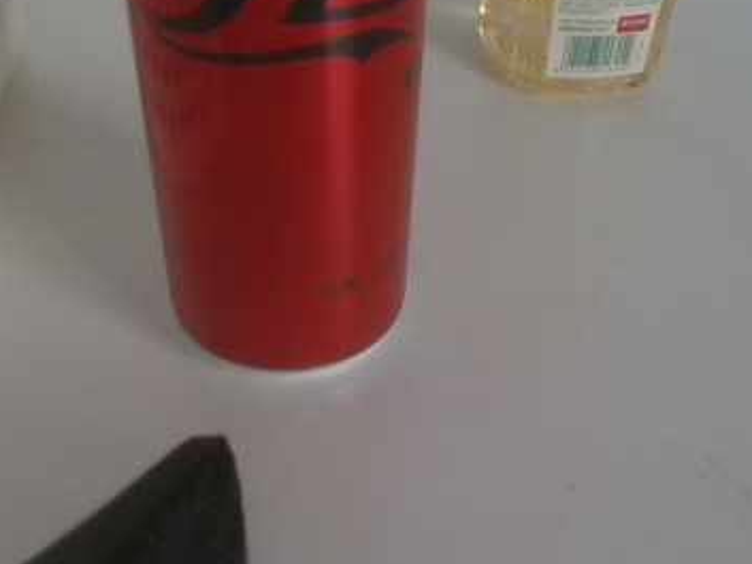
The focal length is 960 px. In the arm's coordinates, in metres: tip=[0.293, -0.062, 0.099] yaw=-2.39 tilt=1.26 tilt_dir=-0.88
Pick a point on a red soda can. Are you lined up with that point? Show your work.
Red soda can: pixel (278, 101)
Spot straight below the gripper: below the image
Gap right in the image ≈ -0.046 m
Gap up in the image ≈ 0.083 m
Image right, in the arm's axes = (cos(yaw), sin(yaw)) = (cos(-2.39), sin(-2.39)) = (-0.731, -0.683)
Image up, in the arm's axes = (-sin(yaw), cos(yaw)) = (0.683, -0.731)
Move = gap right × image right + gap up × image up = -0.046 × (-0.731, -0.683) + 0.083 × (0.683, -0.731) = (0.090, -0.029) m
New position = tip + move = (0.293, -0.062) + (0.090, -0.029) = (0.383, -0.091) m
Distance to move = √(0.090² + (-0.029)²) = 0.095 m
Lined up (within 0.02 m)? 0.095 ≥ 0.02, so no
